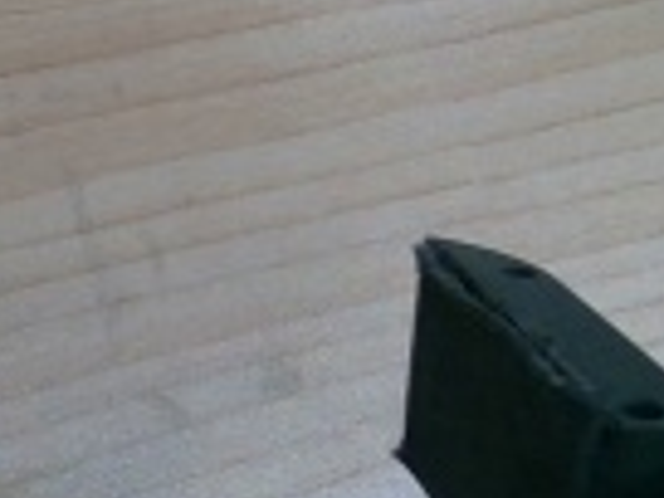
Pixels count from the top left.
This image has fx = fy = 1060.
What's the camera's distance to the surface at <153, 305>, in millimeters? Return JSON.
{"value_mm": 148}
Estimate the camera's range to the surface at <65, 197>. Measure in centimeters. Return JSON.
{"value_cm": 15.3}
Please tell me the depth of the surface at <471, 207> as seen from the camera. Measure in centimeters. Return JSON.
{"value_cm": 16.9}
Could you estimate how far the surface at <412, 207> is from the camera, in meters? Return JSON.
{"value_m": 0.167}
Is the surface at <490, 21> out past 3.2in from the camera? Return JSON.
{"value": true}
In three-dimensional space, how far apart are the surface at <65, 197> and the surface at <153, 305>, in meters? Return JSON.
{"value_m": 0.022}
